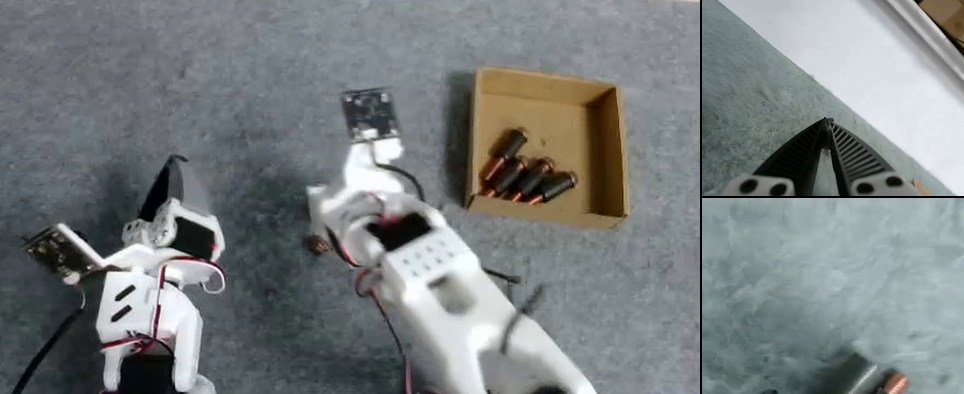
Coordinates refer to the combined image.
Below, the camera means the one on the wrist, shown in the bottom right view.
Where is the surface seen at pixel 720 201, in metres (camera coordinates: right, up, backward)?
(-0.066, 0.054, -0.234)

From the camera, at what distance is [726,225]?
22.8 cm

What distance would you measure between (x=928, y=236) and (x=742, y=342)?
0.108m

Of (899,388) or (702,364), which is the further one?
(702,364)

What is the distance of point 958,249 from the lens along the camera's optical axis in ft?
0.666

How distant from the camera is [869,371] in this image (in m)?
0.174

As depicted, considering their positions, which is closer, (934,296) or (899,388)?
(899,388)

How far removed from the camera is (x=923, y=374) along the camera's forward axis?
182 millimetres

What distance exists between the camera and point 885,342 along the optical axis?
190 mm

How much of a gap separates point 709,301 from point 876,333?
3.54 inches

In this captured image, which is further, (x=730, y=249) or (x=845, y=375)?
(x=730, y=249)

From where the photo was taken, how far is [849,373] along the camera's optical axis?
0.581 ft

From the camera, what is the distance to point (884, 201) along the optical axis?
0.219 metres

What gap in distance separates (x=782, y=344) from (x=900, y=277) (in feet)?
0.220

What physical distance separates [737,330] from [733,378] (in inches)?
0.98

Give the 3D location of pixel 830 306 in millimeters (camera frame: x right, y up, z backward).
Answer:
(-1, -5, -201)

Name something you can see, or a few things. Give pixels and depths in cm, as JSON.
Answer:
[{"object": "dark sleeve", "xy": [842, 385], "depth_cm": 17.5}]

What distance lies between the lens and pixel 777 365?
0.632 ft
